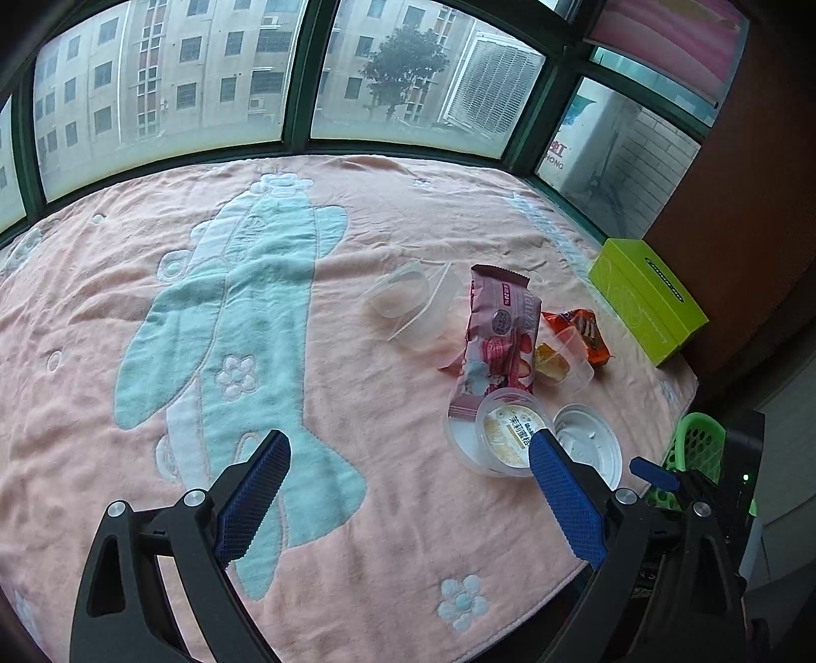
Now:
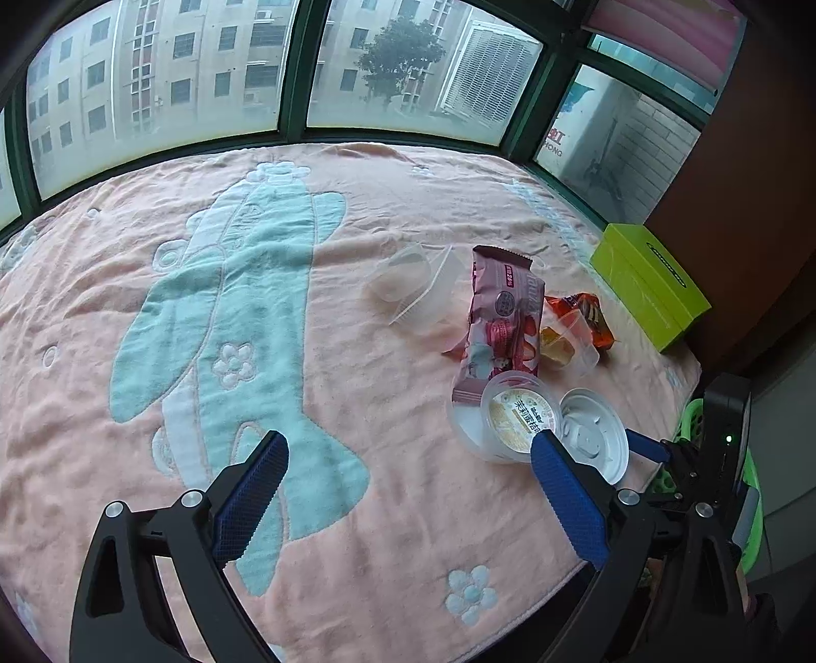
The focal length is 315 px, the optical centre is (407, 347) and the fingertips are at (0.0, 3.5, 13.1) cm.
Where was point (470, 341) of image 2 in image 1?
[467, 359]
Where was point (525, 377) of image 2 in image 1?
[520, 394]
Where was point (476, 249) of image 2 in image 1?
[474, 268]
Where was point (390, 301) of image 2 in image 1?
[389, 317]
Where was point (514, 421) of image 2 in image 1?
[508, 436]
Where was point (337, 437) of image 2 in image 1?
[336, 449]
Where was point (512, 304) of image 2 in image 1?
[509, 323]
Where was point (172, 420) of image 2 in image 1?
[175, 429]
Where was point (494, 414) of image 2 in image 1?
[489, 429]
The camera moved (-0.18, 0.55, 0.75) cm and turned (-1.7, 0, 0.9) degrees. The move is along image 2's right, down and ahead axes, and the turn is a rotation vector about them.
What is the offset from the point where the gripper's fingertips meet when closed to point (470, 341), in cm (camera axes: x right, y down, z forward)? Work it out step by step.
In image 1: (467, 359)
Lens distortion: small
Corrected for the turn = (467, 359) rotated by (1.7, 0, -0.9) degrees = (467, 349)
Disparity in y = 349 - 341 = 8 px, too small to triangulate
Depth by eye ~ 23.9 cm
Right of the camera = (x - centre x) * depth / focal length = (470 - 407) * 23.9 / 315 = 4.8 cm
Down from the camera = (y - centre y) * depth / focal length = (341 - 347) * 23.9 / 315 = -0.5 cm
From the fingertips = (right, down, depth) - fingertips = (4.8, -0.5, 23.9) - (0.0, 3.5, 13.1) = (4.8, -4.0, 10.8) cm
Would closing now pinch that exact spot? no
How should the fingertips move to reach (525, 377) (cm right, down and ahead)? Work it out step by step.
In image 1: (520, 394)
Lens distortion: small
Corrected for the turn = (520, 394) rotated by (1.7, 0, -0.9) degrees = (520, 383)
Disparity in y = 383 - 377 = 6 px, too small to triangulate
Depth by eye ~ 22.3 cm
Right of the camera ~ 8.8 cm
Down from the camera ~ 2.2 cm
From the fingertips = (right, down, depth) - fingertips = (8.8, 2.2, 22.3) - (0.0, 3.5, 13.1) = (8.8, -1.3, 9.2) cm
Would closing now pinch that exact spot? no
